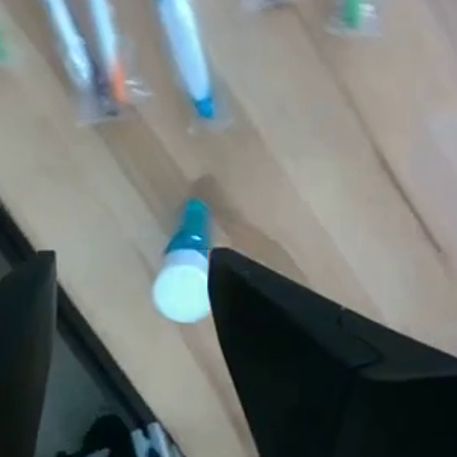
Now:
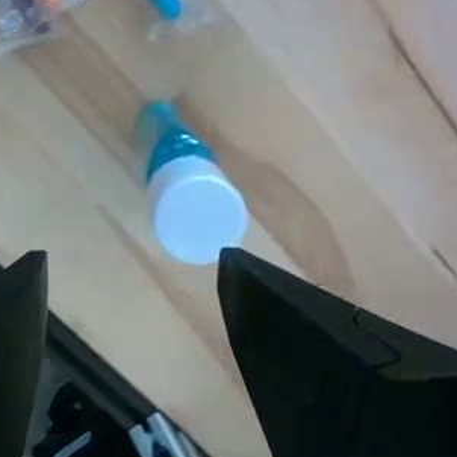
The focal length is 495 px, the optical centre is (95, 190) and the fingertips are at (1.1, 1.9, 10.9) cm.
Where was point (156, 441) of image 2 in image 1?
[152, 446]
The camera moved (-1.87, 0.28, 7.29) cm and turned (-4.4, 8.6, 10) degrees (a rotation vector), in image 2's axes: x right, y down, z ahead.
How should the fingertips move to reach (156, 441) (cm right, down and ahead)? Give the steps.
Match in image 1: (152, 446)
Lens distortion: small
Without the rotation = (152, 446) rotated by (4.4, -8.6, -10) degrees = (115, 390)
Disparity in y = 390 - 441 = -51 px
Pixels from centre = 390 - 190 = 200 px
Depth = (focal length × move down - pixels from centre × move ahead) / disparity = (495 × 0.28 - 200 × 7.29) / (-51) = (138.6 - 1458) / (-51) = -1319.4 / (-51) = 25.9 cm
Right of the camera ≈ 3.2 cm
Down from the camera ≈ 13.3 cm
Offset = (right, down, depth) - fingertips = (3.2, 13.3, 25.9) - (1.1, 1.9, 10.9) = (2.1, 11.4, 15.0) cm
Between the fingers? no
